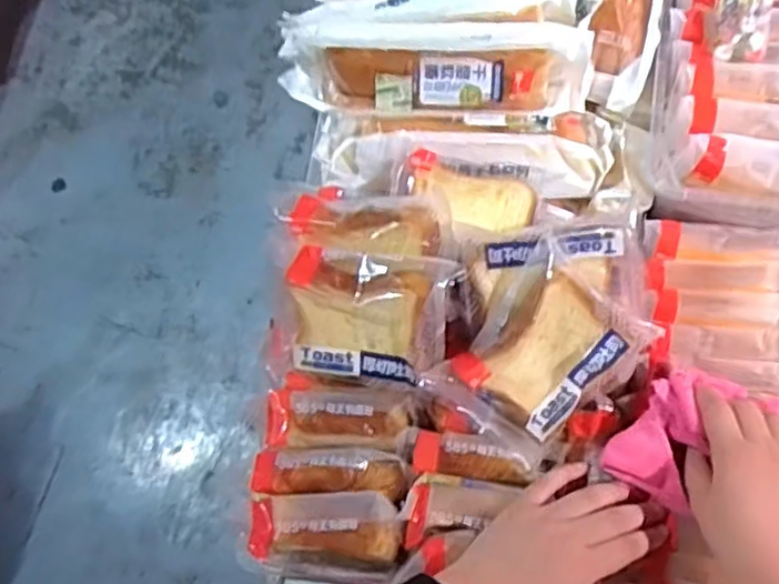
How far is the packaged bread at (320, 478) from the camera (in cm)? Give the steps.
Edge pixels: (252, 468), (409, 477)
True size ≈ 12.3 cm
Size in the image = √((409 − 252)² + (477 − 468)²) = 157 px
Focal length ≈ 730 px
Distance = focal length × true size / size in the image = 730 × 12.3 / 157 = 57.2 cm
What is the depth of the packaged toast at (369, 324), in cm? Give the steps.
Edge pixels: (281, 292), (454, 315)
True size ≈ 12.9 cm
Size in the image = √((454 − 281)² + (315 − 292)²) = 175 px
Distance = focal length × true size / size in the image = 730 × 12.9 / 175 = 53.8 cm
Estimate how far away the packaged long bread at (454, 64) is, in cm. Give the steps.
Edge pixels: (282, 78), (590, 76)
True size ≈ 26.3 cm
Size in the image = √((590 − 282)² + (78 − 76)²) = 308 px
Distance = focal length × true size / size in the image = 730 × 26.3 / 308 = 62.3 cm
